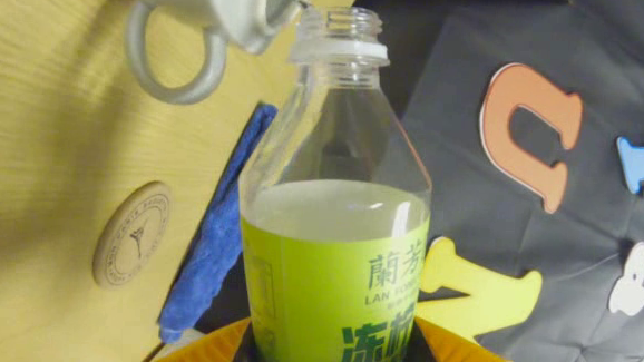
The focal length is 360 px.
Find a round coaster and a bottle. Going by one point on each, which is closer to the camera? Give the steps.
Round coaster: pixel (130, 238), depth ≈ 22.5 cm
Bottle: pixel (333, 183), depth ≈ 9.3 cm
Compare the depths: 9.3 < 22.5
Answer: bottle
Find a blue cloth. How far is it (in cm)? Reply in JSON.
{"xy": [215, 253], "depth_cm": 42.7}
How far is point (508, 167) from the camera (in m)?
0.705
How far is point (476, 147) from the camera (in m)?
0.692
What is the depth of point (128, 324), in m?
0.291
